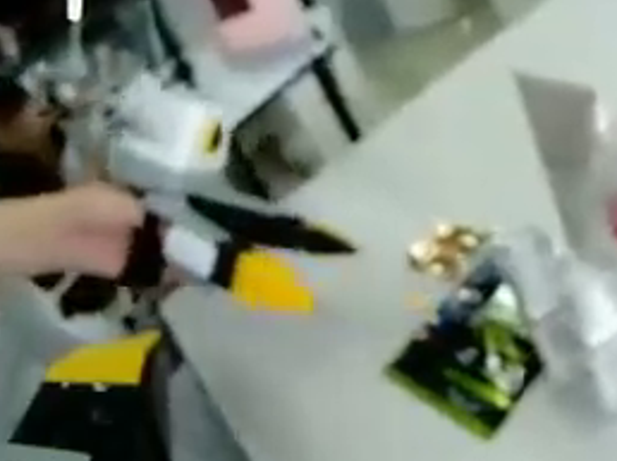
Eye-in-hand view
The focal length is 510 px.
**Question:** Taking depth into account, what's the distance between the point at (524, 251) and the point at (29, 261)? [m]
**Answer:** 0.336 metres

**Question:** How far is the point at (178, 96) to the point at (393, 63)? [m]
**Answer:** 3.286 metres

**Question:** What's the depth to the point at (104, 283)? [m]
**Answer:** 1.618 metres

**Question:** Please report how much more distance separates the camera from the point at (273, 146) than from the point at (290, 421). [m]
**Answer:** 1.870 metres

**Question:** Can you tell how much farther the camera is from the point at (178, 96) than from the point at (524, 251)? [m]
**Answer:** 0.110 metres

